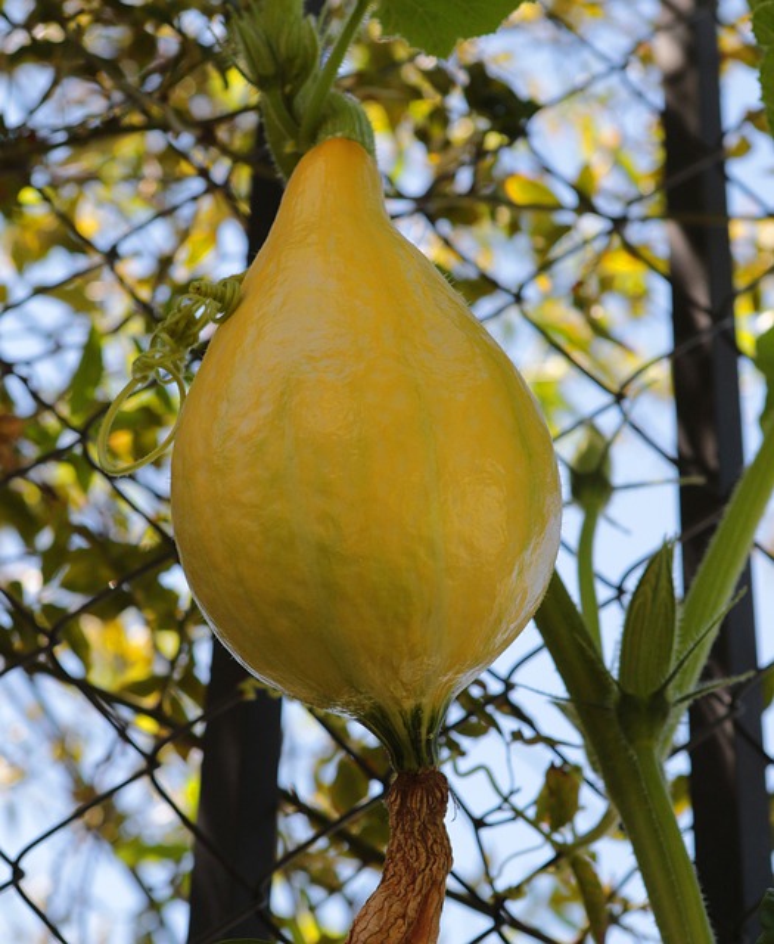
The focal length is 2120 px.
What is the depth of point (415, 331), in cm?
38.0
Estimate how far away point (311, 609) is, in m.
0.367
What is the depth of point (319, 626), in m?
0.368
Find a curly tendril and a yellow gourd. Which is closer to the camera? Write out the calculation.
Curly tendril: at (170, 359), depth ≈ 41.3 cm
Yellow gourd: at (363, 471), depth ≈ 36.4 cm
Compare the depths: 36.4 < 41.3
Closer to the camera: yellow gourd
